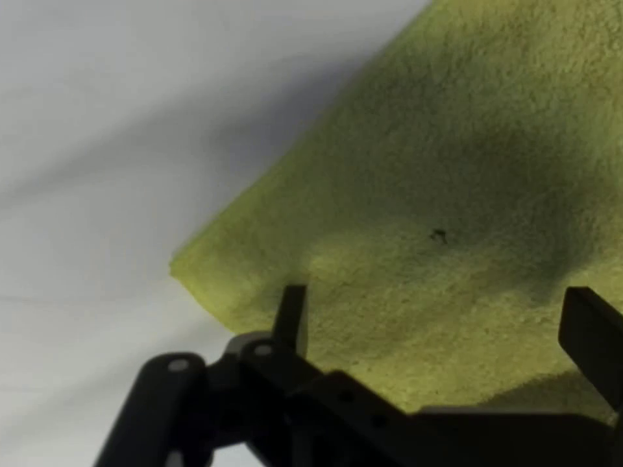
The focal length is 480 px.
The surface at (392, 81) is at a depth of 6.0 inches.
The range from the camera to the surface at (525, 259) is 6.6 inches.
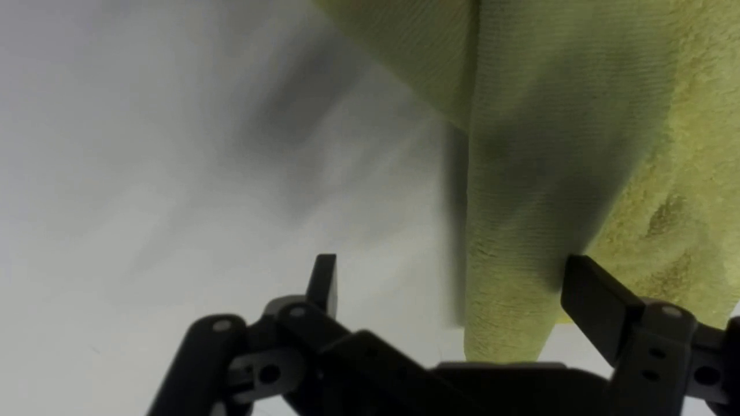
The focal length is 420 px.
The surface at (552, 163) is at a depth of 6.0 inches.
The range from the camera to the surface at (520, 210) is 6.3 inches.
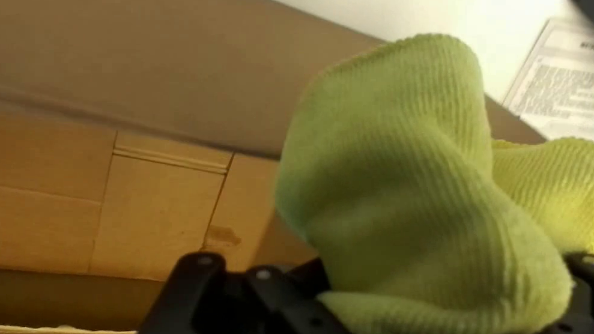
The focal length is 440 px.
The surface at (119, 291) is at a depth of 19.0 inches.
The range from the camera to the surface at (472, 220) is 3.6 inches.
